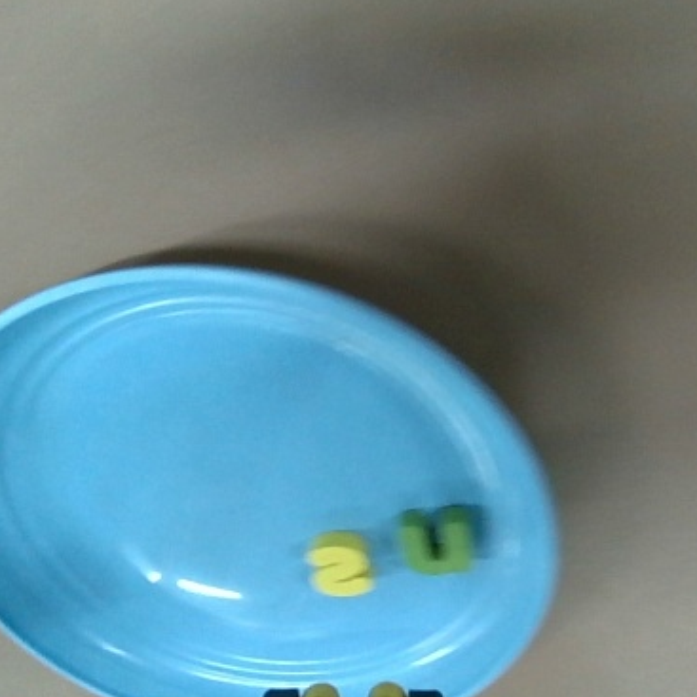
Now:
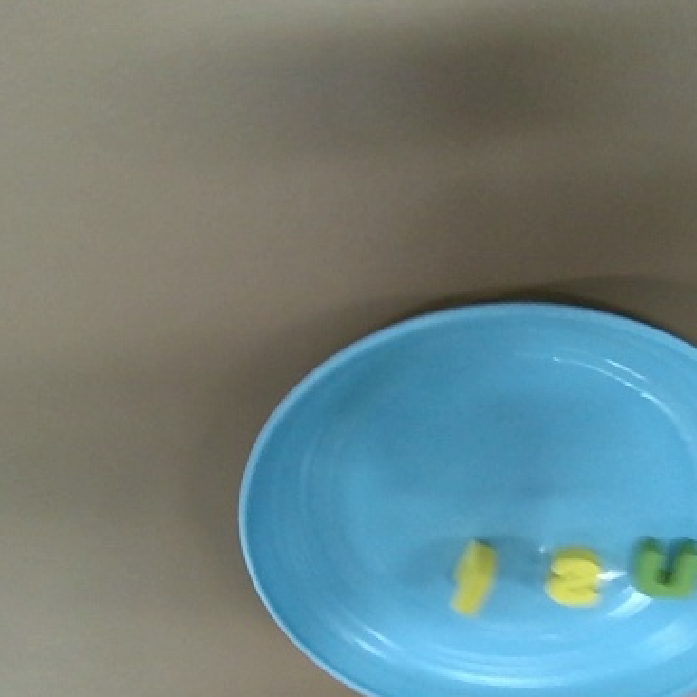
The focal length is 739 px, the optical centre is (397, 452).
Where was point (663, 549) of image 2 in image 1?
[426, 521]
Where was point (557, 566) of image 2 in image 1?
[317, 558]
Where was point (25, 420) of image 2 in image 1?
out of view
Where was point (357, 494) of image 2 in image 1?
[90, 510]
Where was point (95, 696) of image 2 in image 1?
out of view
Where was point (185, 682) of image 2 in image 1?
out of view
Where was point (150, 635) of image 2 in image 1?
out of view
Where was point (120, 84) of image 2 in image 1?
out of view
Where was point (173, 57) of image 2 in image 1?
out of view
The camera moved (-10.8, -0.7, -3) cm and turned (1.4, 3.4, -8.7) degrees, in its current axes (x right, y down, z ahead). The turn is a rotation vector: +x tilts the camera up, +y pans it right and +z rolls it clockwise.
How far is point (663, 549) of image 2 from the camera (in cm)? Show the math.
In image 1: (426, 521)
Lens distortion: small
Corrected for the turn = (426, 521) rotated by (-1.4, -3.4, 8.7) degrees = (370, 539)
Disparity in x = 370 - 663 = -293 px
Pixels from centre = 370 - 397 = -27 px
Depth = (focal length × move right - pixels from centre × move ahead) / disparity = (739 × (-10.8) - (-27) × (-3)) / (-293) = (-7981.2 - 81) / (-293) = -8062.2 / (-293) = 27.5 cm
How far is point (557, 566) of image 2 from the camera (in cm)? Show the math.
In image 1: (317, 558)
Lens distortion: small
Corrected for the turn = (317, 558) rotated by (-1.4, -3.4, 8.7) degrees = (255, 561)
Disparity in x = 255 - 557 = -302 px
Pixels from centre = 255 - 397 = -142 px
Depth = (focal length × move right - pixels from centre × move ahead) / disparity = (739 × (-10.8) - (-142) × (-3)) / (-302) = (-7981.2 - 426) / (-302) = -8407.2 / (-302) = 27.8 cm
